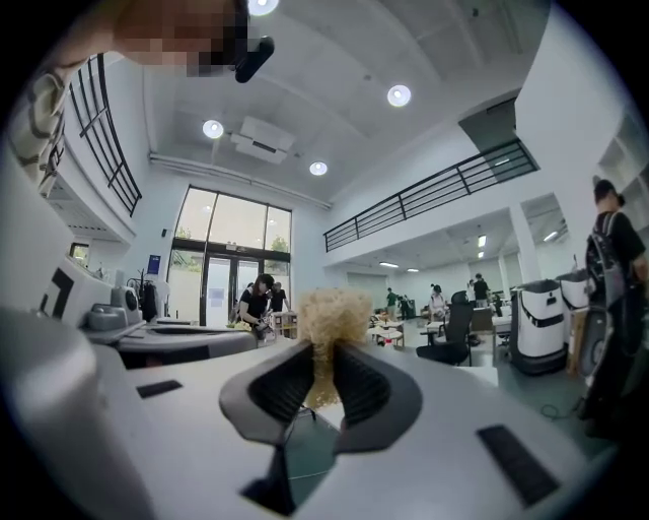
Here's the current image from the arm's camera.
Question: Looking at this photo, what's the depth of the scrubber located at (330, 313)?
1: 10 cm
2: 2 cm
3: 5 cm
Answer: 1

Question: The spot at pixel (462, 329) further away than the spot at pixel (392, 217)?
1: No
2: Yes
Answer: 1

Question: depth from camera for the spot at pixel (327, 146)
1: 839 cm
2: 391 cm
Answer: 2

Question: Depth reading at the spot at pixel (406, 272)?
1: 1896 cm
2: 607 cm
3: 3353 cm
4: 1073 cm
Answer: 2

Question: What's the camera depth reading for the spot at pixel (263, 154)?
1: 1347 cm
2: 690 cm
3: 2630 cm
4: 354 cm
Answer: 4

